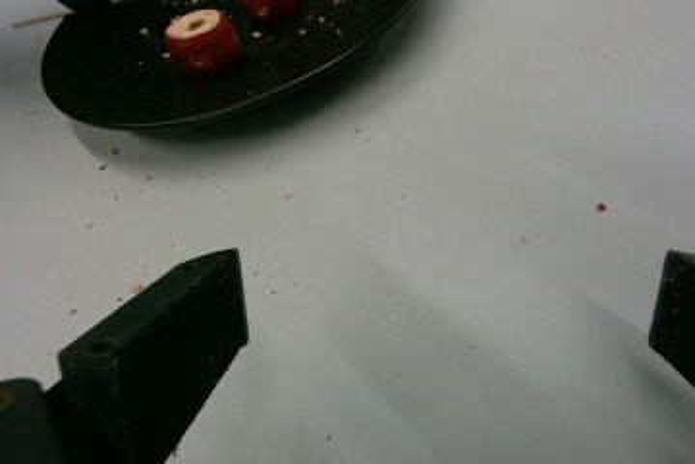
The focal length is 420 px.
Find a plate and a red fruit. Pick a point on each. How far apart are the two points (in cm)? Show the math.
Plate: at (114, 84), depth ~ 19.8 cm
Red fruit: at (203, 43), depth ~ 18.2 cm
Offset in the image plane ~ 5.2 cm
Depth offset = 19.8 - 18.2 = 1.6 cm
Straight-line distance = sqrt(offset in the image plane**2 + depth offset**2) = sqrt(5.2**2 + 1.6**2) = 5.4 cm
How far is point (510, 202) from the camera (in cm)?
13.8
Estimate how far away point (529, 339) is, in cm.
11.2
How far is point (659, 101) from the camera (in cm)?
14.9
